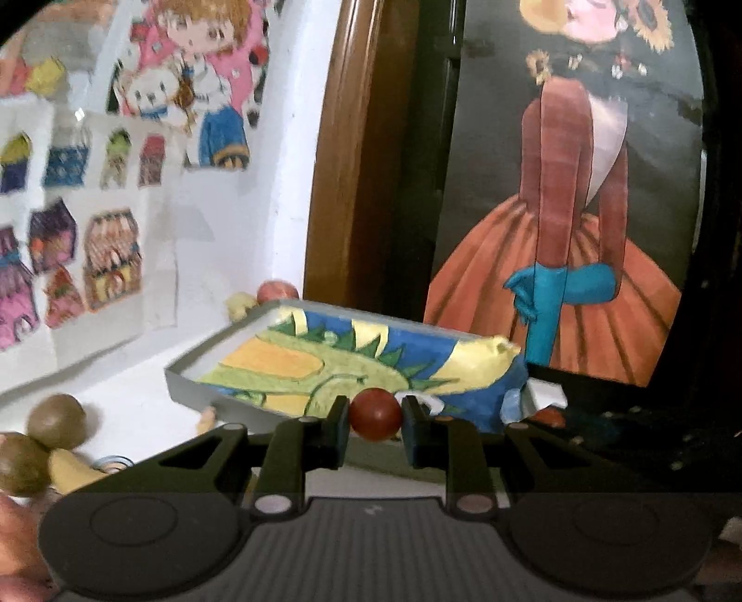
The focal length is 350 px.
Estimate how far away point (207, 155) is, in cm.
37.8
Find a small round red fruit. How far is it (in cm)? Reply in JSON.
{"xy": [376, 413], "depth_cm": 14.4}
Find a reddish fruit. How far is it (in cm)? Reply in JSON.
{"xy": [277, 292], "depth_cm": 51.6}
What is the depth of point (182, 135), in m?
0.324
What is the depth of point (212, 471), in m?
0.069
